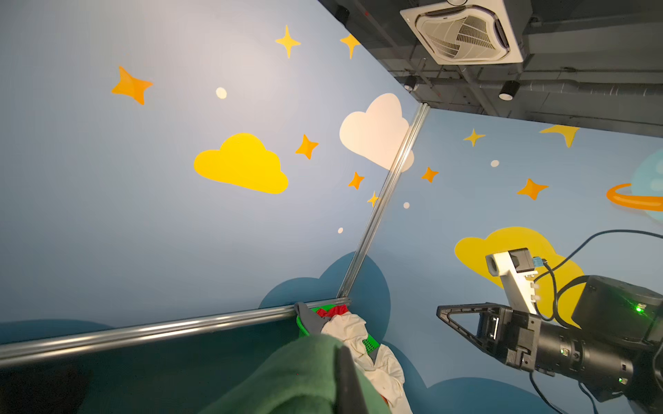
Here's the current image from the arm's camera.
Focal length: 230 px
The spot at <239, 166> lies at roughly 24 in from the camera.
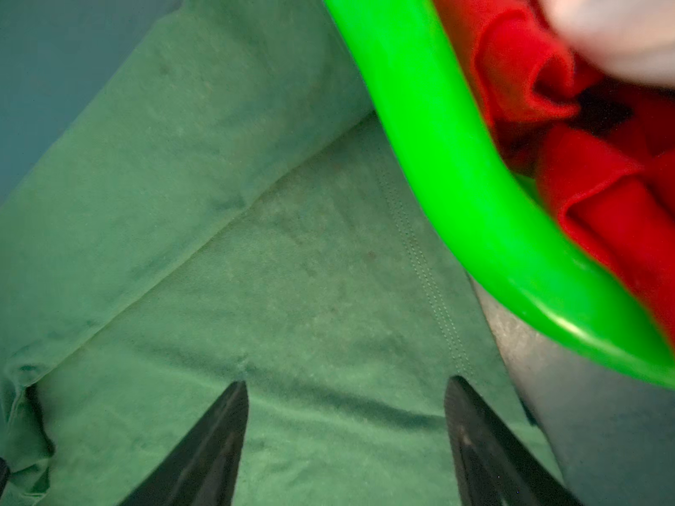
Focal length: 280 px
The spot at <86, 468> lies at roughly 11 in from the camera.
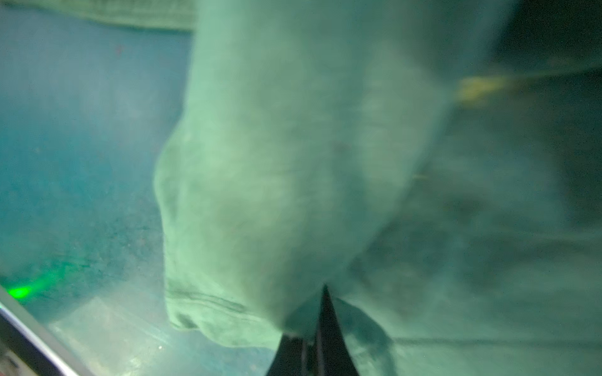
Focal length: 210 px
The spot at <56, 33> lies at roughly 5 in from the camera.
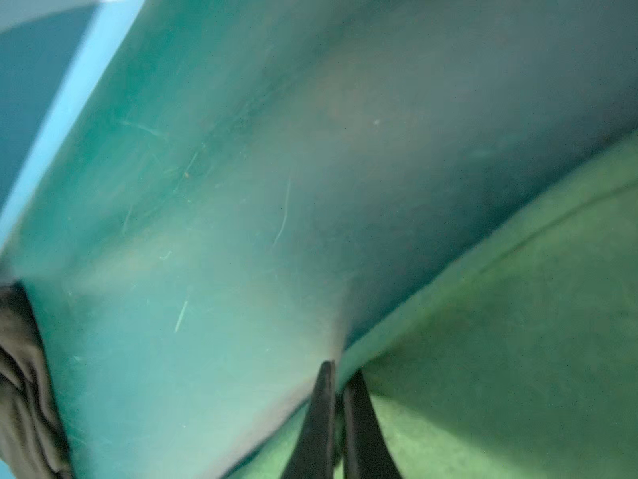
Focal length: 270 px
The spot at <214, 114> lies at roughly 4 in from the camera.
